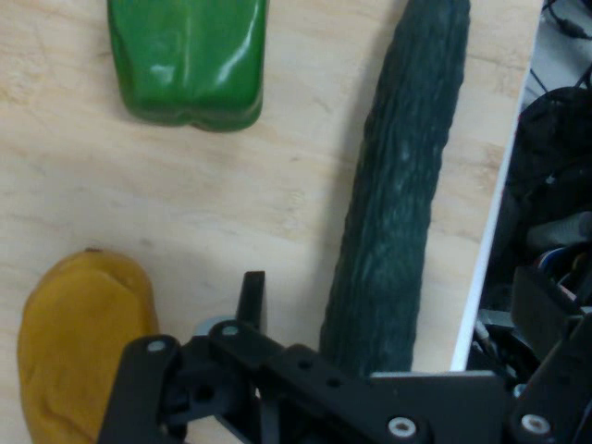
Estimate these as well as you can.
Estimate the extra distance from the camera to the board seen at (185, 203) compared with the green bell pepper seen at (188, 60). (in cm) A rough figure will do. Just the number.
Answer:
5
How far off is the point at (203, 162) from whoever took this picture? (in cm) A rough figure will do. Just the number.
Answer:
25
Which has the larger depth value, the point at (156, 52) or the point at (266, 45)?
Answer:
point at (266, 45)
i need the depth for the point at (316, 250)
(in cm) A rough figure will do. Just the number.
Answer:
25
